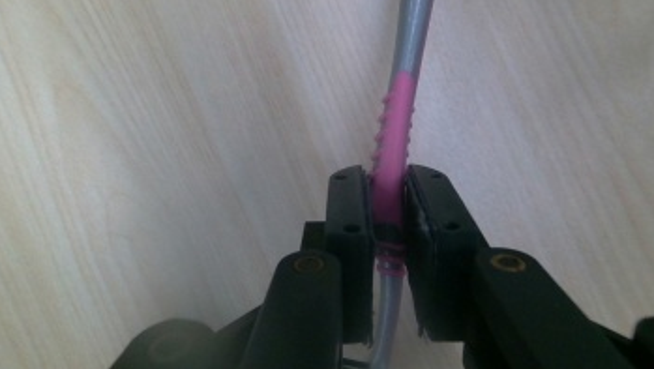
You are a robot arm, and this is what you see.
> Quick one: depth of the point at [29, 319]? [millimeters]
139 millimeters
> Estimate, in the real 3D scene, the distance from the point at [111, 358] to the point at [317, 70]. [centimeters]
11.6 centimeters
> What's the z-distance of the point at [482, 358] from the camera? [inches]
2.7 inches
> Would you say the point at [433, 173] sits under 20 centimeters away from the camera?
yes
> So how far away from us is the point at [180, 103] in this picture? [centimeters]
12.8 centimeters
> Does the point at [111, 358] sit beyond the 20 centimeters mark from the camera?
no
